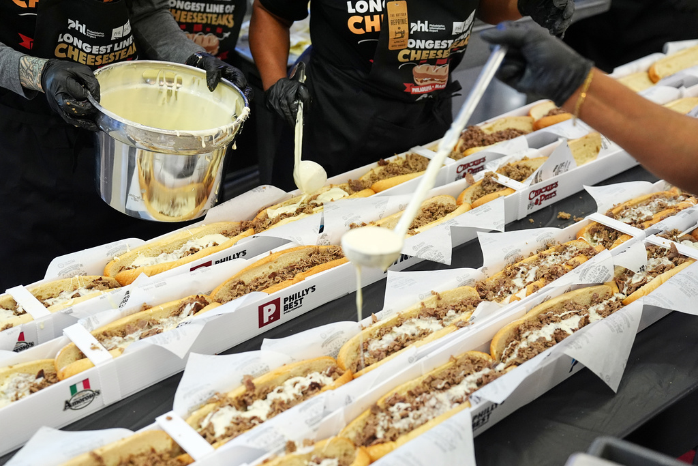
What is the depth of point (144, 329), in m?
1.443
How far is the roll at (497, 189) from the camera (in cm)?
192.5
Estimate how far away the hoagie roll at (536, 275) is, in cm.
163.5
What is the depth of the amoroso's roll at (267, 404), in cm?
132.8
